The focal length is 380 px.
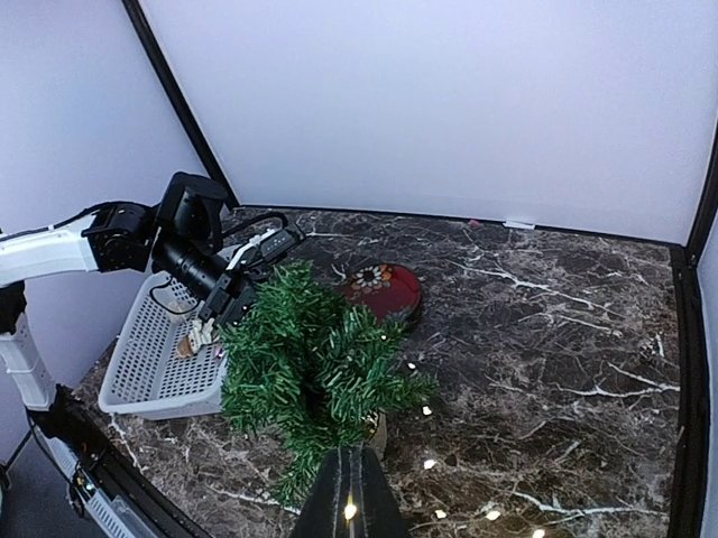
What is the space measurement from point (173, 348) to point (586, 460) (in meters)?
0.74

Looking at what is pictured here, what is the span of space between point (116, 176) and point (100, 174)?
4.7 cm

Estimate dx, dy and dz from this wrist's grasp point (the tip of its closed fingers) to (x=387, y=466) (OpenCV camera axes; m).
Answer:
(0.049, 0.199, 0.352)

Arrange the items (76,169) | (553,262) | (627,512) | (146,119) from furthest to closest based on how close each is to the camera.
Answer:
(146,119), (76,169), (553,262), (627,512)

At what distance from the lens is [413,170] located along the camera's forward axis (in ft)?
2.52

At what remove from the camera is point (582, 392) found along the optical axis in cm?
42.7

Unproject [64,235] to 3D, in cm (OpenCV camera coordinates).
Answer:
(-33.5, -4.0, 36.8)

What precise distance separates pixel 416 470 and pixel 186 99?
1026 millimetres

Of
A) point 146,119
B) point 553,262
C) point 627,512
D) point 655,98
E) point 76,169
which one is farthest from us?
point 146,119

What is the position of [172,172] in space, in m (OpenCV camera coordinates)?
(-0.491, -0.273, 0.974)

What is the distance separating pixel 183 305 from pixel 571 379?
0.73m

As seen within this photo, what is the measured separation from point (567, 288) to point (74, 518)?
0.95 meters

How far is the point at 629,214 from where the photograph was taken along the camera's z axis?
574mm

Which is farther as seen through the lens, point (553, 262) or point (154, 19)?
point (154, 19)

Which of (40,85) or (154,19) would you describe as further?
(154,19)

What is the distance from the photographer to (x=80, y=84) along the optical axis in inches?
26.97

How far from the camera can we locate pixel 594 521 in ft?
1.01

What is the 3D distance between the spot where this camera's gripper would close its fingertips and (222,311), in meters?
0.34

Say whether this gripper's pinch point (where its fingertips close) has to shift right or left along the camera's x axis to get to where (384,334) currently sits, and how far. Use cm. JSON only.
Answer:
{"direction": "right", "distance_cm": 3.2}

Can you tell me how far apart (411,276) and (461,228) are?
0.572ft

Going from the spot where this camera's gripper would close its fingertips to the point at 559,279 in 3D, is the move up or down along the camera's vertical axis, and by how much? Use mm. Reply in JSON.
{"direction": "up", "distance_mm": 36}

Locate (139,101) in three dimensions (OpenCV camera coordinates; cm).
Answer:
(-54.8, -44.2, 84.1)

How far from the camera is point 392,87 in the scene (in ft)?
2.15

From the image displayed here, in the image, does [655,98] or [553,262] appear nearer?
[655,98]

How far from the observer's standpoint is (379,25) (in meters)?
0.57

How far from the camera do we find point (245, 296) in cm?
40.7

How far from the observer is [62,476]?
54.2 centimetres
